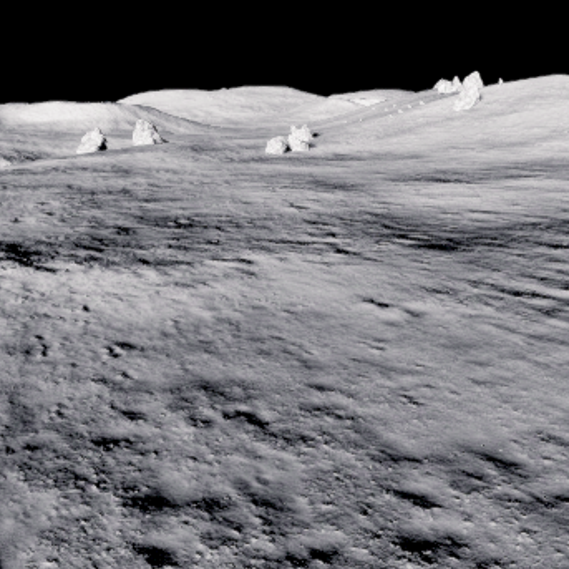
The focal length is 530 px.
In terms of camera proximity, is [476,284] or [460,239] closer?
[476,284]

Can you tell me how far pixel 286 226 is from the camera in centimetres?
3114

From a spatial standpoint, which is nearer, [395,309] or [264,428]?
[264,428]

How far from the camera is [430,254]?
24178mm

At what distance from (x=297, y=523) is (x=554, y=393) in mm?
7032

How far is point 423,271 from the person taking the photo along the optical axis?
2148 cm

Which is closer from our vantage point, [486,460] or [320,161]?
[486,460]

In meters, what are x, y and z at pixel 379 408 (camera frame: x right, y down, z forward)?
(1.95, 2.61, 10.83)

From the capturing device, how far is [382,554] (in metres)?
6.84

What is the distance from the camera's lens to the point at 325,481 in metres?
8.41

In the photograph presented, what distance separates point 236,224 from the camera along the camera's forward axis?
31832 millimetres

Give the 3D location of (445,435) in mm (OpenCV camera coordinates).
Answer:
(3029, 2881, 9852)

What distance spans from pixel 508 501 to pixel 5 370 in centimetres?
1138

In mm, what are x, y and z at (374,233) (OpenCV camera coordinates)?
(4596, -2430, 29004)

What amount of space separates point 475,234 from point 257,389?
65.7ft

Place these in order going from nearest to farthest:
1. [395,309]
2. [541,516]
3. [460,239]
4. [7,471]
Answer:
1. [541,516]
2. [7,471]
3. [395,309]
4. [460,239]

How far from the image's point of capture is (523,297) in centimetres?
1814

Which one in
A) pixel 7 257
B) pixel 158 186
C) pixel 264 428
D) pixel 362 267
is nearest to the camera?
pixel 264 428

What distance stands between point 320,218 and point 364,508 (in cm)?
2690

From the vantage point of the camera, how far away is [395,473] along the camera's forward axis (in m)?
8.66

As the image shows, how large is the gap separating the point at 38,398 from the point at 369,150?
68.1m

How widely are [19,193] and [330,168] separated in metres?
31.4

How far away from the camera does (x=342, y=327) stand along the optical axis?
608 inches
